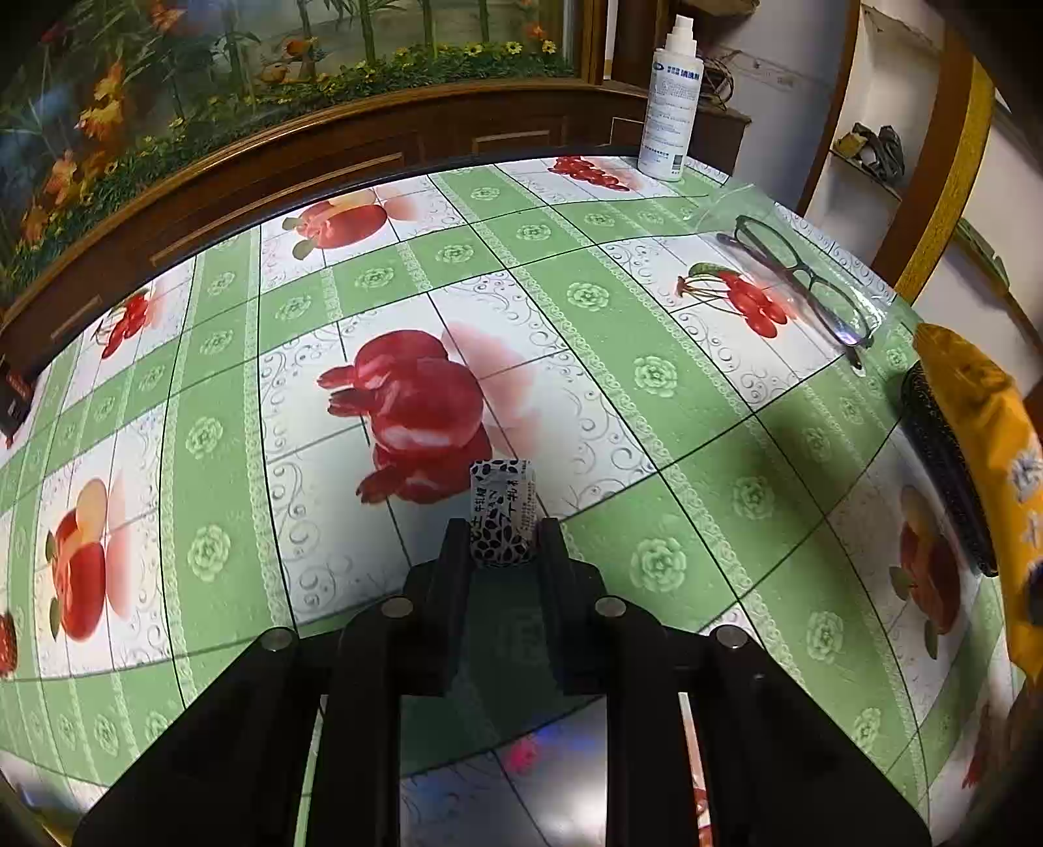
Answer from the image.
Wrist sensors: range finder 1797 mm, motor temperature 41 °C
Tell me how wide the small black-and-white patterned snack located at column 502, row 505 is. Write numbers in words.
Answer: two centimetres
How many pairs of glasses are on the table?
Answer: One pair
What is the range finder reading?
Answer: 1797 mm
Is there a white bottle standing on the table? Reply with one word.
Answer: Yes
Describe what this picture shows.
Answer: A black two-fingered gripper holds a small black-and-white patterned packet over a table with a green and white fruit-print cover, with a bottle and glasses farther back.
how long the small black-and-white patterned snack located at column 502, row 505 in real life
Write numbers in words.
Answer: three centimetres
